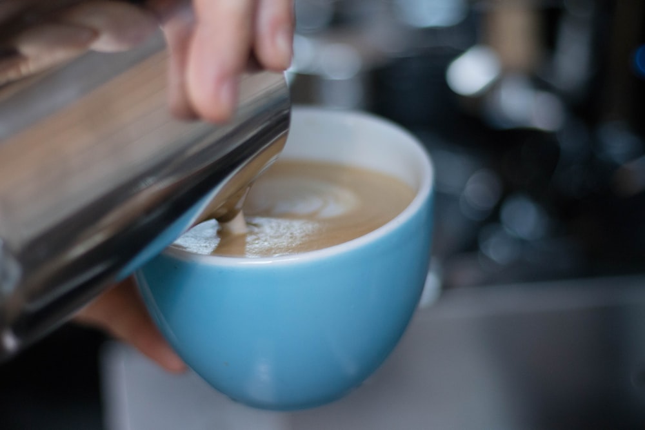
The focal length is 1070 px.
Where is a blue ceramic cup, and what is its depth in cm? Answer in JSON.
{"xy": [306, 291], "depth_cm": 35.1}
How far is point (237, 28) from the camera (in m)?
0.326
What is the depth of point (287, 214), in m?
0.424
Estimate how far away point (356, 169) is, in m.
0.462
